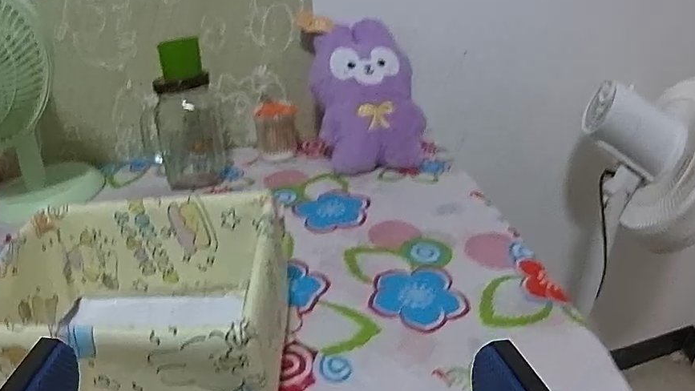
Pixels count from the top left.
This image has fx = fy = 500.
Does the purple plush toy fit in 7 cm of space side to side?
No.
i need the depth for the white fan
53.7 cm.
I want to know how far the green lid is from the camera.
56.9 cm.
